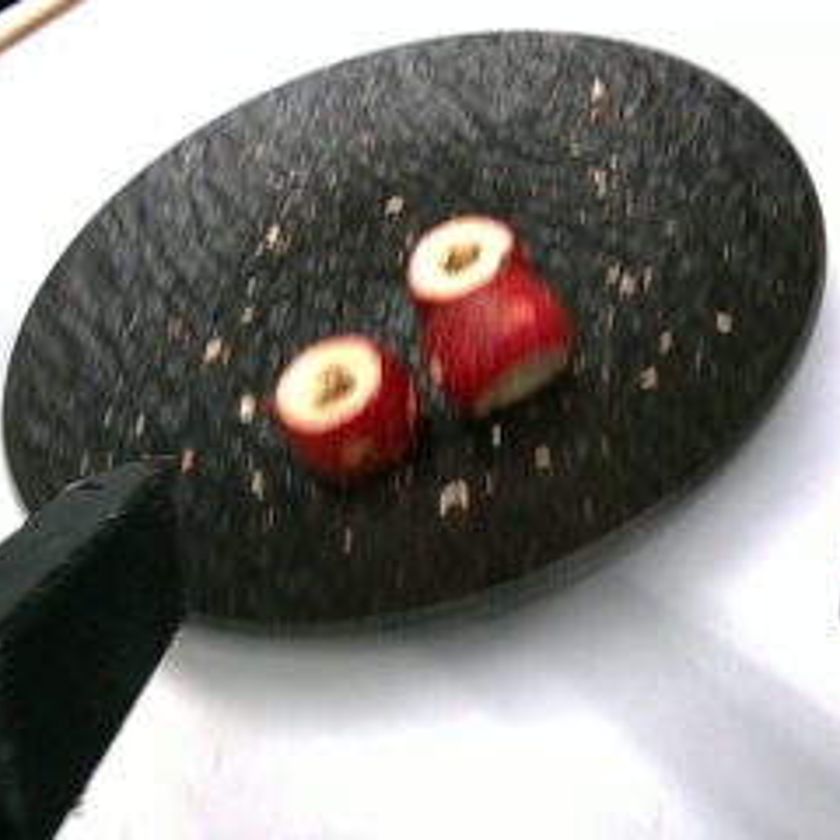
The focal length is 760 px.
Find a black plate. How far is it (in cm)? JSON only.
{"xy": [558, 131], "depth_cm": 22.3}
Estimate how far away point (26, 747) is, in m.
0.062
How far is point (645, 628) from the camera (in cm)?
14.6
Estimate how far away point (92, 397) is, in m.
0.200
